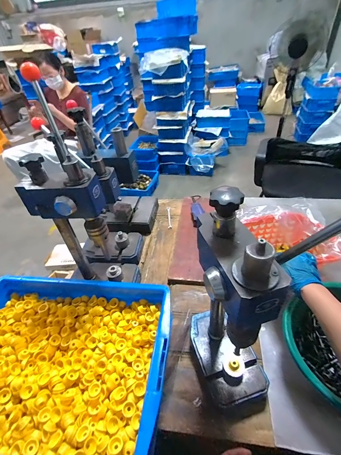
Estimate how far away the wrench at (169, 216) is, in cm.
97.7
